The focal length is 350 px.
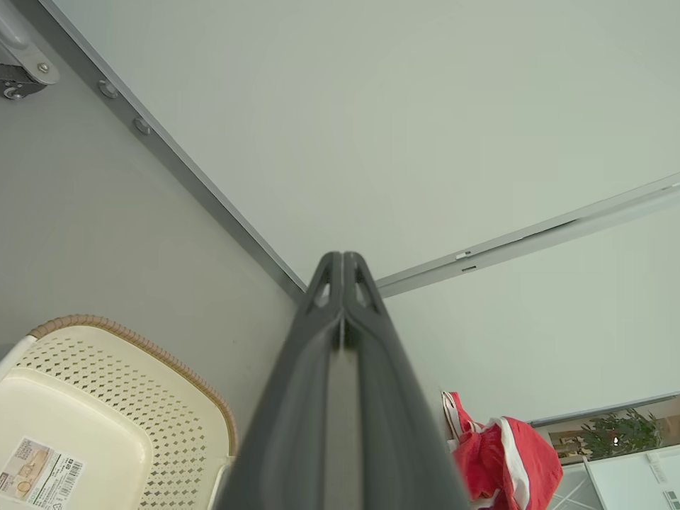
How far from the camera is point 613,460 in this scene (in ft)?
10.18

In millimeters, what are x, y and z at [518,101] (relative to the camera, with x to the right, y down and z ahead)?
(308, -264, 588)

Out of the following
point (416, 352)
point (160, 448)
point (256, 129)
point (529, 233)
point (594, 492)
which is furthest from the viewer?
point (594, 492)

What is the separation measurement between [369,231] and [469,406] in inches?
35.88

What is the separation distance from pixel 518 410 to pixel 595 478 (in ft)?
9.29

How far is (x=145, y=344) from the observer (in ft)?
1.30

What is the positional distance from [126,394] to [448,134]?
0.65 meters

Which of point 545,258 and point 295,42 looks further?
point 545,258

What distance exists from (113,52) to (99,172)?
20.4 centimetres

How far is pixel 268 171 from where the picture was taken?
0.70m

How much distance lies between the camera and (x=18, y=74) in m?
0.45

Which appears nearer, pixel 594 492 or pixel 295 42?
pixel 295 42

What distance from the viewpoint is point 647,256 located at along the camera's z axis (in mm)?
800

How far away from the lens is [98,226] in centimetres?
54.7

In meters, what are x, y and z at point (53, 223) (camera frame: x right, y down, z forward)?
(-0.418, -0.046, 0.484)

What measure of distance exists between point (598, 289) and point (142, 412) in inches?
40.33

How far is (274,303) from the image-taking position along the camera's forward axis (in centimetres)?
89.4

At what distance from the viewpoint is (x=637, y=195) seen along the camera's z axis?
2.283 feet

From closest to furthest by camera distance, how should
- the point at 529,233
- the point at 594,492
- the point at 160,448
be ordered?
the point at 160,448, the point at 529,233, the point at 594,492

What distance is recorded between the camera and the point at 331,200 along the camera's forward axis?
2.426ft

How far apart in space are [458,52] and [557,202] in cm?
38.4

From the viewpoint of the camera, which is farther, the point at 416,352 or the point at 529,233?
the point at 416,352

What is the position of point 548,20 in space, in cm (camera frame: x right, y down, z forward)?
(31.5, -35.3, 50.3)
